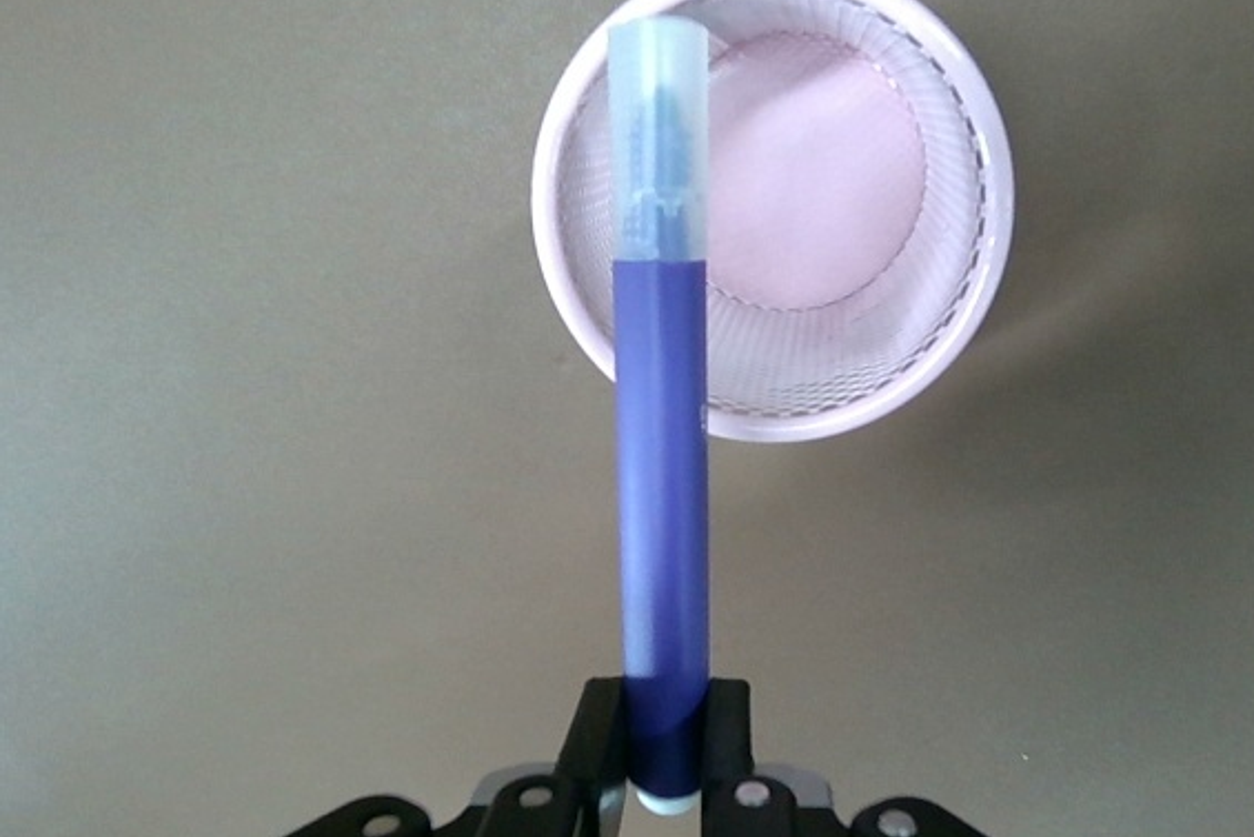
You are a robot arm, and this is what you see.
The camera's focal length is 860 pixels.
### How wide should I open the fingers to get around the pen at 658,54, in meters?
Maybe 0.014 meters.

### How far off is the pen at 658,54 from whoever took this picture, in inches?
It's about 4.9 inches away.

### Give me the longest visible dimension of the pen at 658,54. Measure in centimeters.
About 12.6 centimeters.

